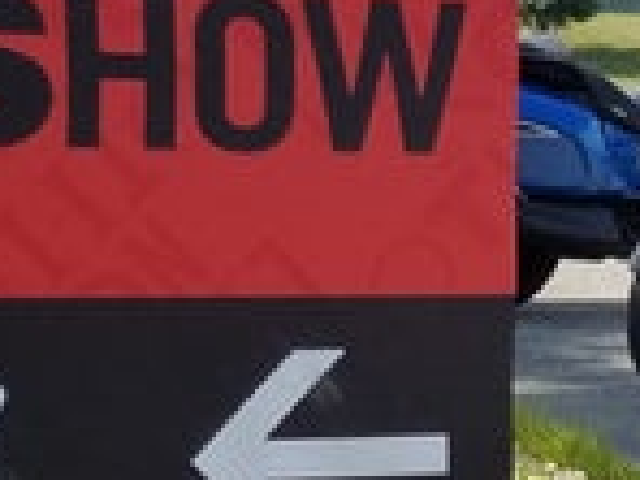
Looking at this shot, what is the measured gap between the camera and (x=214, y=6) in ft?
7.73

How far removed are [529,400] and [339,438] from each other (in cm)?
455

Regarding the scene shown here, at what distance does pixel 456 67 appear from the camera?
2.42 metres

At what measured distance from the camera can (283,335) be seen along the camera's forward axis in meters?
2.40

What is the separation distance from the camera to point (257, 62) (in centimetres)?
237

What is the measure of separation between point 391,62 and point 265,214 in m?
0.22

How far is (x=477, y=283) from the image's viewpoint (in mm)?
2447

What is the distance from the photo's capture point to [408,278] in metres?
2.43

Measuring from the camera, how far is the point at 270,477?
2.41 m

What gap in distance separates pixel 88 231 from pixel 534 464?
3321 millimetres

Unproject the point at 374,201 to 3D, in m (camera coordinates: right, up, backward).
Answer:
(0.06, 0.04, -2.41)

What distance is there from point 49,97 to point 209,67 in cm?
17

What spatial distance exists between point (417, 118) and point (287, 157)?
152 mm

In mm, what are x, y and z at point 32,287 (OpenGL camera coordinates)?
(-300, -51, -2345)

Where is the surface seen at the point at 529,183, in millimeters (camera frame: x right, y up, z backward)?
(812, 218, -8352)

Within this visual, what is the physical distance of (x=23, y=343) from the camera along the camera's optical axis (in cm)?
235

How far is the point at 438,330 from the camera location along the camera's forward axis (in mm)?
2442
